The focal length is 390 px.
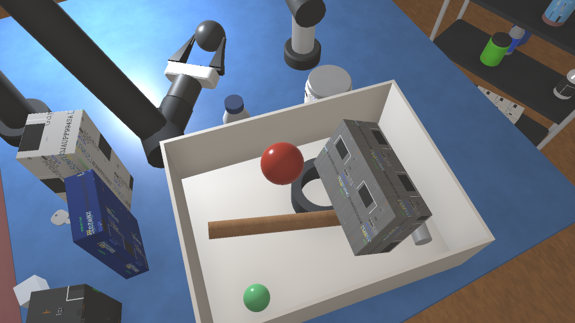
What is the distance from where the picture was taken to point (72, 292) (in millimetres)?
476

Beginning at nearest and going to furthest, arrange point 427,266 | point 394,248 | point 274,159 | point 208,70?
point 427,266
point 274,159
point 394,248
point 208,70

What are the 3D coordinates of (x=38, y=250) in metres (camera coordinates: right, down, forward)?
(-0.405, 0.146, 0.632)

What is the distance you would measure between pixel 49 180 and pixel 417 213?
0.498 metres

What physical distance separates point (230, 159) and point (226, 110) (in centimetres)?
11.0

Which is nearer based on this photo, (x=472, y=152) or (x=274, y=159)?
(x=274, y=159)

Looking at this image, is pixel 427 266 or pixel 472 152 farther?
pixel 472 152

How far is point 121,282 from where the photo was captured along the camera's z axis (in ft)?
1.990

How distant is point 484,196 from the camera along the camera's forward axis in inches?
26.92

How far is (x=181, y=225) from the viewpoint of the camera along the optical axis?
53.2 cm

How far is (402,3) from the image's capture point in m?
2.028

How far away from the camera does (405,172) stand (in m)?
0.539

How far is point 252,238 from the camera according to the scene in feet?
2.101

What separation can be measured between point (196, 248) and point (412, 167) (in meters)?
0.390

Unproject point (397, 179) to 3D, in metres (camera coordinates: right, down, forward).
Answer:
(0.148, 0.024, 0.521)

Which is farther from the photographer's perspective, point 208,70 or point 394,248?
point 208,70

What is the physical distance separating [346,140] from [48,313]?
436 millimetres

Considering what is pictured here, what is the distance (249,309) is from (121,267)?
19.7 centimetres

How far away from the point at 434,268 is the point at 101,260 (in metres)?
0.463

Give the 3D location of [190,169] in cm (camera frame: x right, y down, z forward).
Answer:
(-16.9, 1.4, 68.0)

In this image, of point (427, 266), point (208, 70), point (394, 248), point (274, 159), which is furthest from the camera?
point (208, 70)

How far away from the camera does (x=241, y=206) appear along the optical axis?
0.670m

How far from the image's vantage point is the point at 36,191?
68.7 centimetres
